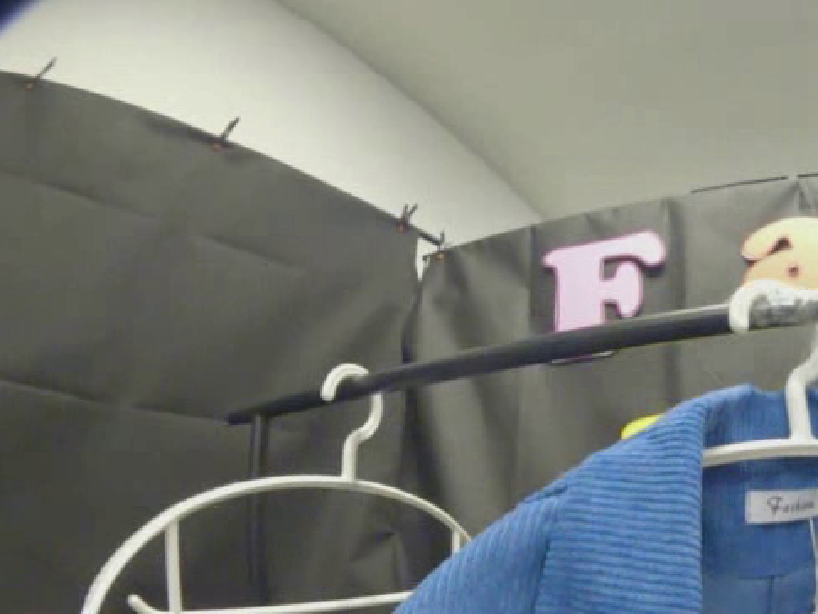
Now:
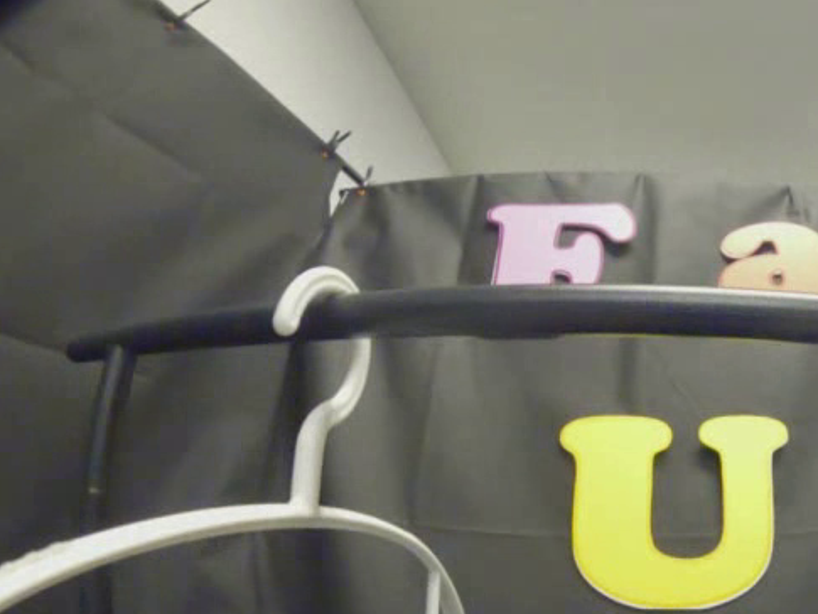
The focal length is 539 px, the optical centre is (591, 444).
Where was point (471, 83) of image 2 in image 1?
[525, 129]
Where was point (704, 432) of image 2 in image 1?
hidden
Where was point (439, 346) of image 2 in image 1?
[519, 376]
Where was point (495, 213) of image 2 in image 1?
[548, 258]
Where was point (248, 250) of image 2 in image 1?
[357, 322]
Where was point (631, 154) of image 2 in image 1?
[682, 170]
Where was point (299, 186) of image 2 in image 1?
[385, 261]
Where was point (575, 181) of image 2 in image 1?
[610, 217]
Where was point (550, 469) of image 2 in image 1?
hidden
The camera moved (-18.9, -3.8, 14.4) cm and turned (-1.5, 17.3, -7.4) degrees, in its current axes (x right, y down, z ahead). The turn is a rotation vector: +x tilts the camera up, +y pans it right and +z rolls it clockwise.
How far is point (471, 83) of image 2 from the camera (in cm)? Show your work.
Same point in image 1: (525, 129)
Lens distortion: too large to triangulate
Depth ~ 183.4 cm
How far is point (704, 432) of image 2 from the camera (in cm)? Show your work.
Same point in image 1: hidden, so can't triangulate
Depth ~ 78.6 cm
